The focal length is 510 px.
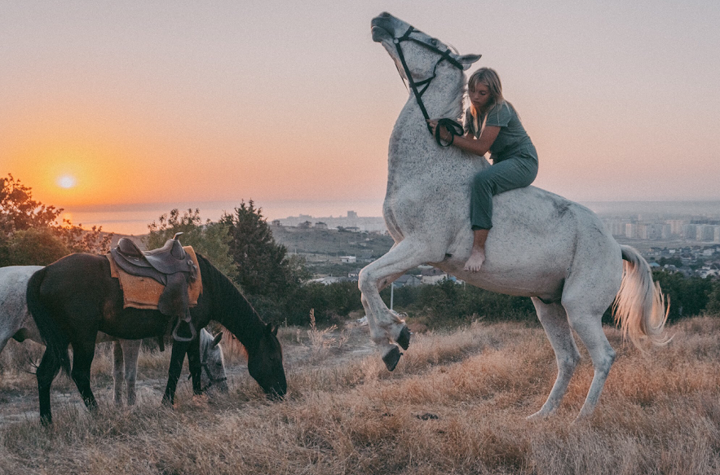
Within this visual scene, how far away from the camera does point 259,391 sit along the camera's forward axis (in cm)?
593

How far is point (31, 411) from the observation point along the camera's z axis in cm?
662

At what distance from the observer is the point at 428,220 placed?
13.0 ft

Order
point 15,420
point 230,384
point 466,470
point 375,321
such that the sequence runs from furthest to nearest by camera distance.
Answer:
point 230,384
point 15,420
point 375,321
point 466,470

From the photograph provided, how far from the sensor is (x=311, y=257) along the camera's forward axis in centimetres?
6181

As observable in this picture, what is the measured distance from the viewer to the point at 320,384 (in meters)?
6.39

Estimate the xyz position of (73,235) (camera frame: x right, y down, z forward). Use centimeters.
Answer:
(-798, -5, 1431)

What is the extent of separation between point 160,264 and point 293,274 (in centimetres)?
2073

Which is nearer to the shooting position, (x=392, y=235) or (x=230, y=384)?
(x=392, y=235)

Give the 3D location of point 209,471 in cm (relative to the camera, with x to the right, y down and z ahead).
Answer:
(-93, 144, 315)

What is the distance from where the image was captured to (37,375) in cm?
500

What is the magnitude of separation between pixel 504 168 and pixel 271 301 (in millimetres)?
18043

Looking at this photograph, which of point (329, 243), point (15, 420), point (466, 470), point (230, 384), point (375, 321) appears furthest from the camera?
point (329, 243)

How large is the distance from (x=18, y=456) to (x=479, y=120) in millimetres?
4428

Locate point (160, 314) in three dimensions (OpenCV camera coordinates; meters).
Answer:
(-2.08, 0.81, 5.34)

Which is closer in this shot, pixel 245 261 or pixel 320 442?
pixel 320 442

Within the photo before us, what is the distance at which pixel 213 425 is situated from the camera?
4.26 meters

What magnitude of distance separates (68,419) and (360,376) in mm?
3647

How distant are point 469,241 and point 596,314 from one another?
4.45 feet

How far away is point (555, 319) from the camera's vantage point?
16.5 ft

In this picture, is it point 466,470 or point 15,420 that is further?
point 15,420

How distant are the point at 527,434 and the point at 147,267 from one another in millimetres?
3942

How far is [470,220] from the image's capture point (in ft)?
13.3
